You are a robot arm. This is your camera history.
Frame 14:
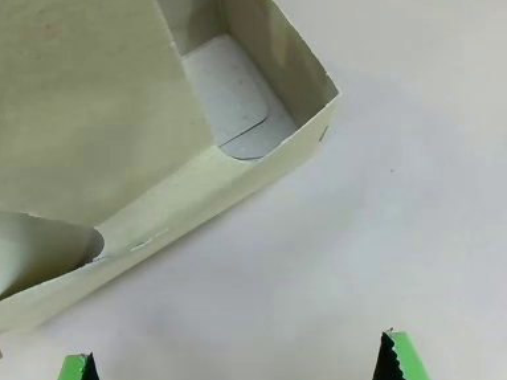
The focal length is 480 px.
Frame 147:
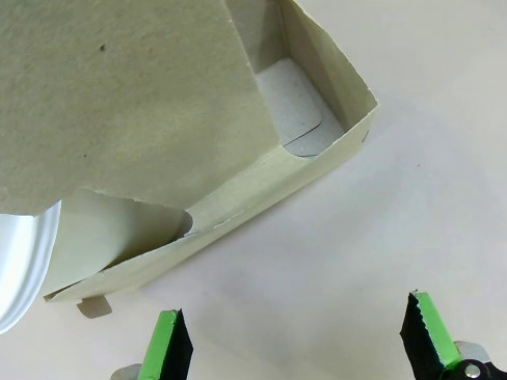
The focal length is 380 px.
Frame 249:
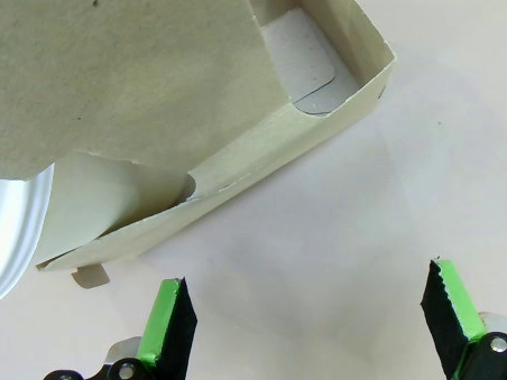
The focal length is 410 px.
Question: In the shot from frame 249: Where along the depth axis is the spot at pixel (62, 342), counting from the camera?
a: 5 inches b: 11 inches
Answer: b: 11 inches

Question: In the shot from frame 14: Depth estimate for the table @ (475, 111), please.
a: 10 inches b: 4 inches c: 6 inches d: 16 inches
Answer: a: 10 inches

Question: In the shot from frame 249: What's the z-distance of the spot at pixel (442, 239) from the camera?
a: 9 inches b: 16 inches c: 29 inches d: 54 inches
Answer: a: 9 inches

